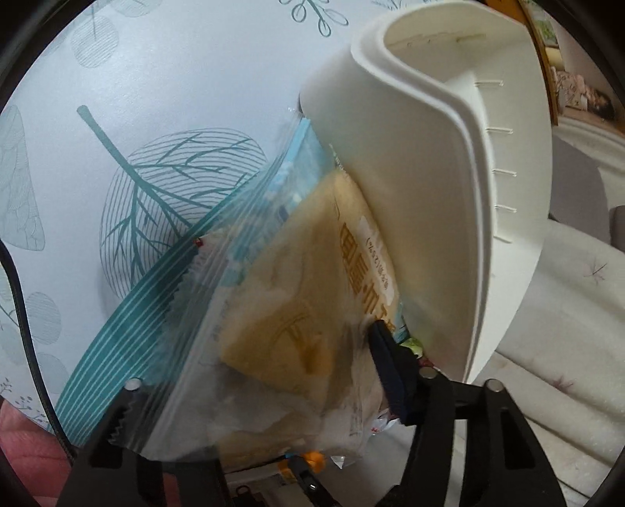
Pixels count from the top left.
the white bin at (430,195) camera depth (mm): 75
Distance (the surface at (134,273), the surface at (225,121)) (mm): 90
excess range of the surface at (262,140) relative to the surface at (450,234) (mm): 29
